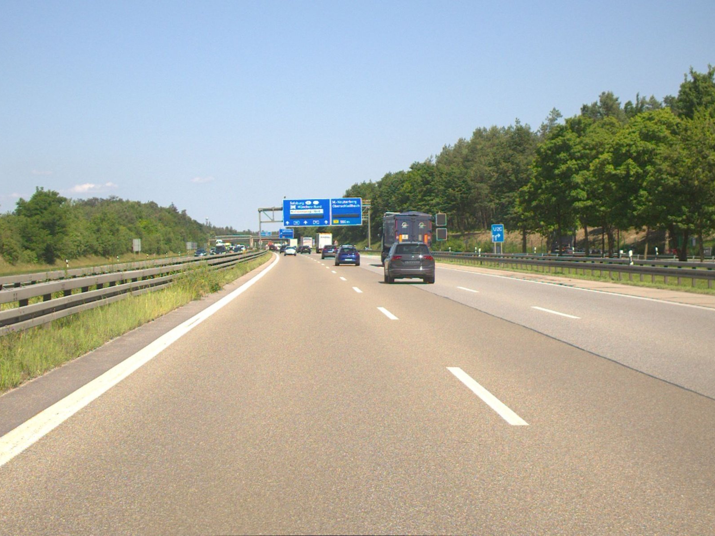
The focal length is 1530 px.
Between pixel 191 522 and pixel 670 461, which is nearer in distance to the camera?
pixel 191 522

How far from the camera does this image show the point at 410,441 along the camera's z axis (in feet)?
38.0

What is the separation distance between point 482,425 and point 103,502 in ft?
15.2

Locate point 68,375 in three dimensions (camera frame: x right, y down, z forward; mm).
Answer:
(-3218, 1189, 17002)

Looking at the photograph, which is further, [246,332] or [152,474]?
[246,332]

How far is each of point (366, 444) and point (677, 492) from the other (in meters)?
2.78

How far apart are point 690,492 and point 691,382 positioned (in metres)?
7.39

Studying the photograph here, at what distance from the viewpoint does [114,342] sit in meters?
22.3

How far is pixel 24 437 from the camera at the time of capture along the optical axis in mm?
11688

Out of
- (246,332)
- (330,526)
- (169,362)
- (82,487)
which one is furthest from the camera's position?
(246,332)

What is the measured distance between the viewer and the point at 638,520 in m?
8.43

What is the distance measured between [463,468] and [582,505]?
1.53 m

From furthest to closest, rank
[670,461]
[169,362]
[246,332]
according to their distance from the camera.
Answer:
[246,332] > [169,362] > [670,461]

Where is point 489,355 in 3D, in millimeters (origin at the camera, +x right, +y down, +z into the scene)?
(1716, 1131, 19921)

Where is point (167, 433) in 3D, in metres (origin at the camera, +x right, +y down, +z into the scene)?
(-1.48, 1.29, 11.94)

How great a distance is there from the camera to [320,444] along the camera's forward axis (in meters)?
11.4

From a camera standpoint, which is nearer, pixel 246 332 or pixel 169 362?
pixel 169 362

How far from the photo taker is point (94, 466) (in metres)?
10.2

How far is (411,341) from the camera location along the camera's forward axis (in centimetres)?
2300

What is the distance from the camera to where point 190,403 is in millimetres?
14250

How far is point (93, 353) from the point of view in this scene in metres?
20.3

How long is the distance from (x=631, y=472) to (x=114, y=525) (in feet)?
12.1

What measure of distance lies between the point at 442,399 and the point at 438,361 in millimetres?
4498
